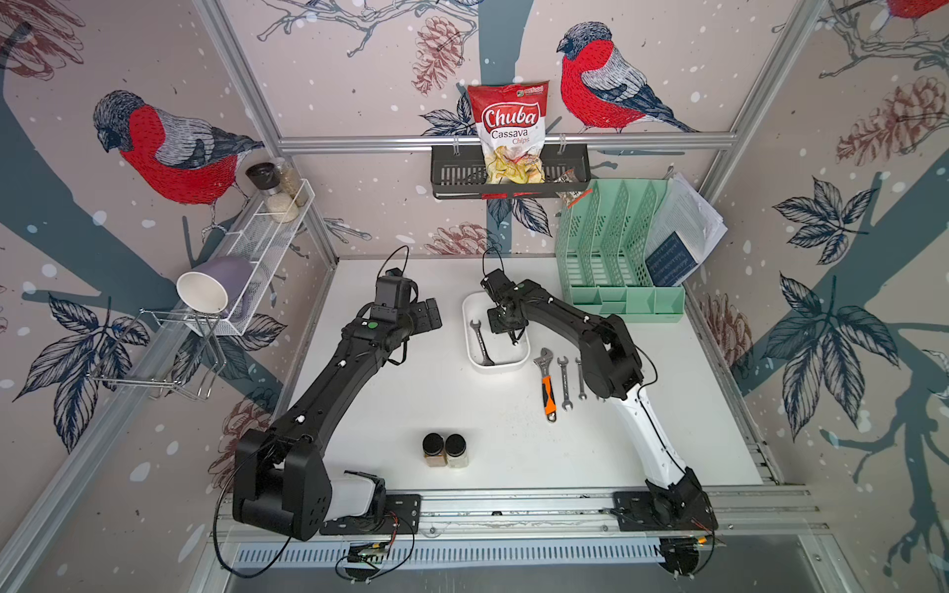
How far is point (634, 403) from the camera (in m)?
0.64
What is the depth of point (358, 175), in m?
1.06
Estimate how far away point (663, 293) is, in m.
1.05
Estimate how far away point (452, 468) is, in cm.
80.6
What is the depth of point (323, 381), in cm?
49.5
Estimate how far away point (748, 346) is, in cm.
93.9
